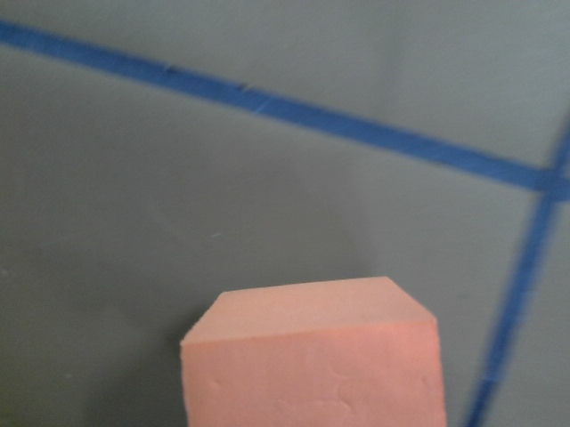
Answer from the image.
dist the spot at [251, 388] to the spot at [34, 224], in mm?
128

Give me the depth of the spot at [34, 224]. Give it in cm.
17.5

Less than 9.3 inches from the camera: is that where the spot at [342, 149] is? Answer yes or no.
yes

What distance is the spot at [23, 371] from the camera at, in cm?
17.7

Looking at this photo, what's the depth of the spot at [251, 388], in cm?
10.2

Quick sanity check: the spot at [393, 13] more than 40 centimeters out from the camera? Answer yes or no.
no

